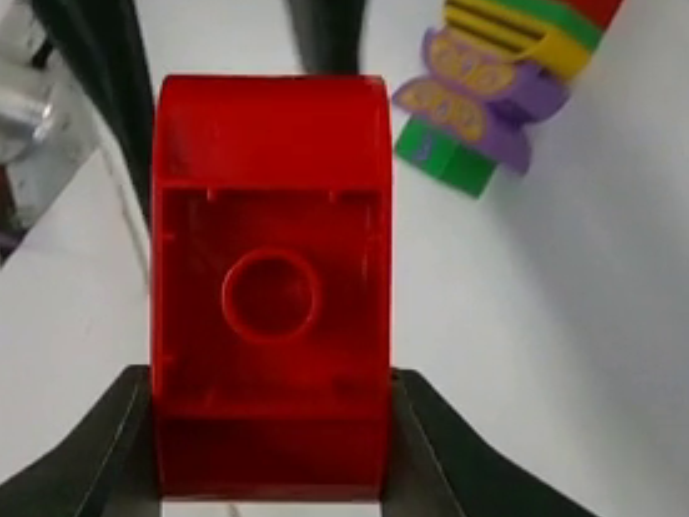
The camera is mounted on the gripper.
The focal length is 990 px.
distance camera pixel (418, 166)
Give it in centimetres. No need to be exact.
Approximately 43 centimetres
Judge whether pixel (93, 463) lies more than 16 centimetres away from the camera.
No
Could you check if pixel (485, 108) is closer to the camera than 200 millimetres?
No
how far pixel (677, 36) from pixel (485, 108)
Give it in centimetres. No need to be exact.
Approximately 8 centimetres
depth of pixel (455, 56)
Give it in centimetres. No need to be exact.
Approximately 42 centimetres
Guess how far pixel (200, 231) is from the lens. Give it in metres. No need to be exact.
Approximately 0.13 metres
